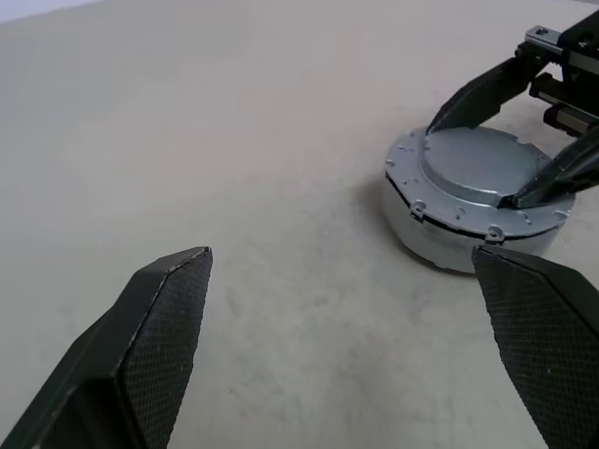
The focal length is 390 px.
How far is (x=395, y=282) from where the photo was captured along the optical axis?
189mm

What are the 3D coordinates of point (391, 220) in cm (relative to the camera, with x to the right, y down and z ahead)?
(4.8, -0.2, 20.2)

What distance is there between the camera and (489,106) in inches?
8.47

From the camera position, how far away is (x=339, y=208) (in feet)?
0.74

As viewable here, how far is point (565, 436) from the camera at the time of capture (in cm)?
6.7

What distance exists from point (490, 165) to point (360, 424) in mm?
133

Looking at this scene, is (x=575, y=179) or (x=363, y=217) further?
(x=363, y=217)

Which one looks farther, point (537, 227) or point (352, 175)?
point (352, 175)

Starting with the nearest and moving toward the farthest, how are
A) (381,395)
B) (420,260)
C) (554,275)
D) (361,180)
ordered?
(554,275), (381,395), (420,260), (361,180)

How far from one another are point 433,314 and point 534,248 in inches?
2.16

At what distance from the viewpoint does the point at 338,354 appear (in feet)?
0.54

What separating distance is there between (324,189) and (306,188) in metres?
0.01

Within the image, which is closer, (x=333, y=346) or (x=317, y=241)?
(x=333, y=346)

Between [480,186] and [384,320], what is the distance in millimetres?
75

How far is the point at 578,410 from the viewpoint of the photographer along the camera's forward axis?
63 millimetres

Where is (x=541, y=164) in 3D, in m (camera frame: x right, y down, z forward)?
(0.119, -0.030, 0.186)

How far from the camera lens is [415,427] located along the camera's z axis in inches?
5.55

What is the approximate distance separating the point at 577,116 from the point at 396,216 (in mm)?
108

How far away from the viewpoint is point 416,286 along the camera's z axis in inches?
7.37

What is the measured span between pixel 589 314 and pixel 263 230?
16.7 cm

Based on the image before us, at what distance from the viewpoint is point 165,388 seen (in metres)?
0.07

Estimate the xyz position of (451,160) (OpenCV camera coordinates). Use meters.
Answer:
(0.075, -0.032, 0.190)

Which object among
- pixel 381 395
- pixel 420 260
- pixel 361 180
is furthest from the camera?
pixel 361 180
